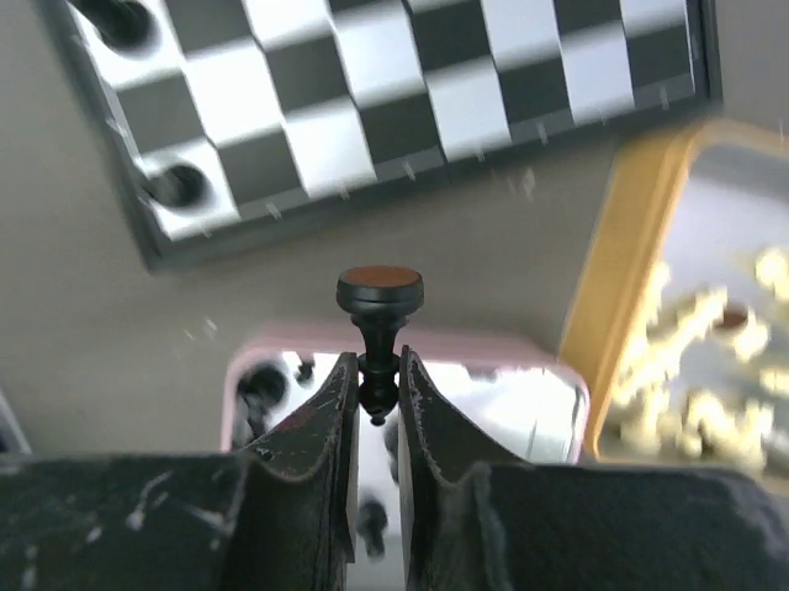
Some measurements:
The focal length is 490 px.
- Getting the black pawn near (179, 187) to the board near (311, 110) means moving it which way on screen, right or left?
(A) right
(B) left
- A
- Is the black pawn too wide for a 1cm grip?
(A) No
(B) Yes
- B
